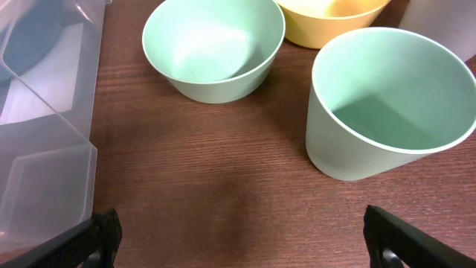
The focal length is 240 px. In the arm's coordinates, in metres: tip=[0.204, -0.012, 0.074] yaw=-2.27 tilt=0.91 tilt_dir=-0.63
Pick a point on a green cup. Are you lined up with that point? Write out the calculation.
Green cup: at (392, 112)
Where the gripper would land, going straight down: (245, 237)
Offset right in the picture ≈ 0.104 m
Offset up in the picture ≈ 0.078 m
Picture right, in the arm's axes = (cos(yaw), sin(yaw)) = (cos(-2.27), sin(-2.27)) = (-0.644, -0.765)
Picture up, in the arm's axes = (-sin(yaw), cos(yaw)) = (0.765, -0.644)
Move = offset right × picture right + offset up × picture up = 0.104 × (-0.644, -0.765) + 0.078 × (0.765, -0.644) = (-0.007, -0.130) m
Goal = tip + move = (0.204, -0.012) + (-0.007, -0.130) = (0.197, -0.142) m
Length of the move = √((-0.007)² + (-0.130)²) = 0.130 m
Lined up (within 0.02 m)? 0.130 ≥ 0.02, so no
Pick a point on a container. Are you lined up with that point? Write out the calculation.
Container: at (42, 208)
Where the gripper would land, going straight down: (245, 237)
Offset right in the picture ≈ -0.131 m
Offset up in the picture ≈ 0.014 m
Picture right, in the arm's axes = (cos(yaw), sin(yaw)) = (cos(-2.27), sin(-2.27)) = (-0.644, -0.765)
Picture up, in the arm's axes = (-sin(yaw), cos(yaw)) = (0.765, -0.644)
Move = offset right × picture right + offset up × picture up = -0.131 × (-0.644, -0.765) + 0.014 × (0.765, -0.644) = (0.095, 0.091) m
Goal = tip + move = (0.204, -0.012) + (0.095, 0.091) = (0.299, 0.079) m
Length of the move = √(0.095² + 0.091²) = 0.132 m
Lined up (within 0.02 m)? 0.132 ≥ 0.02, so no
